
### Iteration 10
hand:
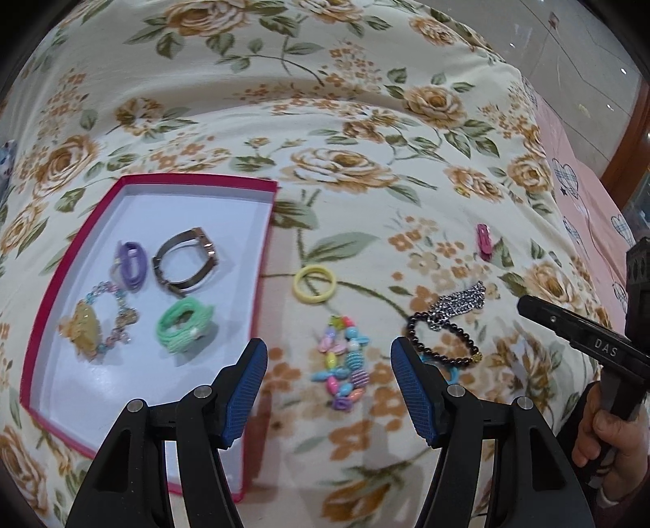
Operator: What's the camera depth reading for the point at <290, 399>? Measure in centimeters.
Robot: Maybe 16.6 cm.
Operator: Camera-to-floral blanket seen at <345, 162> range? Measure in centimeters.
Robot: 36.1 cm, roughly.
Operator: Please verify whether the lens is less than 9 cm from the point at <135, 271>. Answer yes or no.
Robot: no

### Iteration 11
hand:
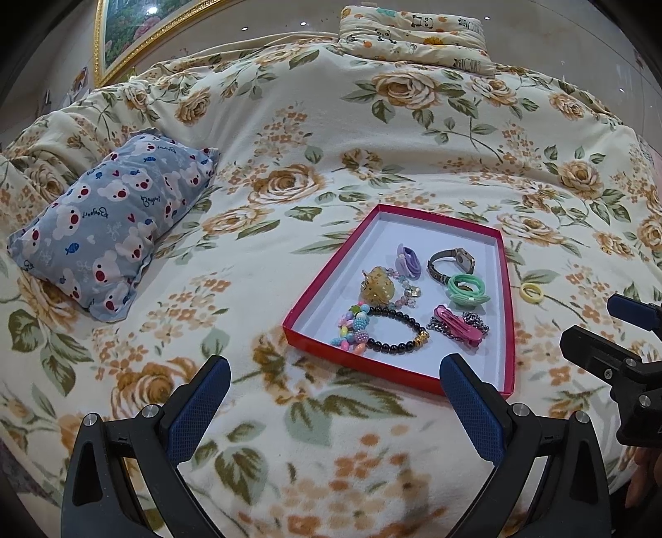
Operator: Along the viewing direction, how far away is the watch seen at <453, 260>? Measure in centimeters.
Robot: Close to 36.0 cm.
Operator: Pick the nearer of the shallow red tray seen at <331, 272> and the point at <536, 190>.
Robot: the shallow red tray seen at <331, 272>
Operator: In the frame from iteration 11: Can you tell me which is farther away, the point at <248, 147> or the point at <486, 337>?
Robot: The point at <248, 147>.
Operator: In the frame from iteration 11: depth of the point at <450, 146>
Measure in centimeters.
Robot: Around 57.1 cm.
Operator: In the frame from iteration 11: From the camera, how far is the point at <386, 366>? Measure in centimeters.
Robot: About 21.2 cm from the camera.
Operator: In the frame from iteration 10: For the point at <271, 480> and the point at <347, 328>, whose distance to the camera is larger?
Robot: The farther one is the point at <347, 328>.
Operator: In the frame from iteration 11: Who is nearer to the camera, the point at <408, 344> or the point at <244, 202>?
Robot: The point at <408, 344> is closer to the camera.
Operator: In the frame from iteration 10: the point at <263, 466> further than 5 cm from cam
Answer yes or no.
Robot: yes
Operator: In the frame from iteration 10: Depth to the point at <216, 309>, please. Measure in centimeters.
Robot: Maybe 20.1 cm.
